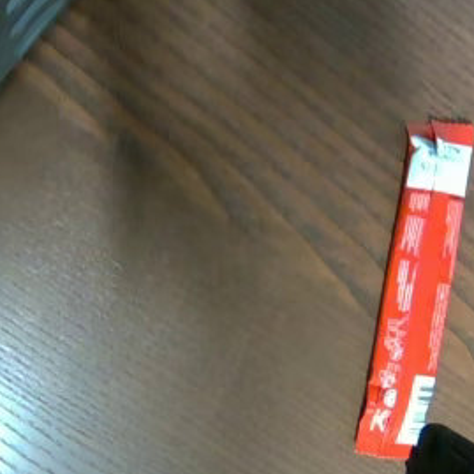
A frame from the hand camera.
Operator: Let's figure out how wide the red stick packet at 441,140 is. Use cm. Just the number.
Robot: 2.8
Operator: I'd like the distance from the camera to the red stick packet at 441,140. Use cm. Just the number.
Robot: 26.3
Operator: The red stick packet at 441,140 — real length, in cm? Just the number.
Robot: 15.6
